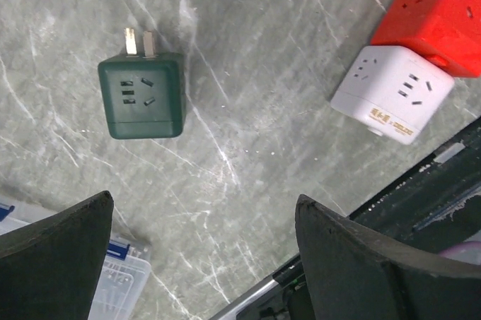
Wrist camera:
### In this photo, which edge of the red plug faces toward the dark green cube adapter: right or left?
left

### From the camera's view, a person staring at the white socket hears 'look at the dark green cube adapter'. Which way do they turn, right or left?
left

